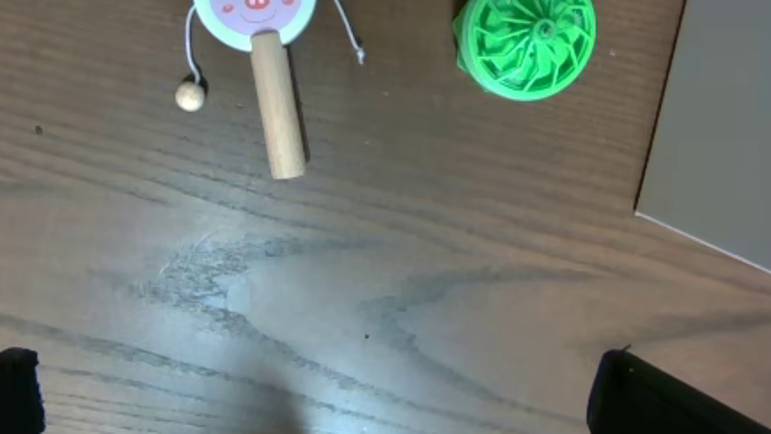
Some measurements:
Input: is the ball too far away for the fingertips if they can only reach 3 in? Format: JSON
Output: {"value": true}
Input: Going from the wooden handle near column 270, row 54 to the ball near column 190, row 91, what are the camera-frame left/right, up/down and forward/back distances? [inches] Count right and up and forward as positive. Format: JSON
Output: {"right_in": -1.3, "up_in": -0.5, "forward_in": 0.3}
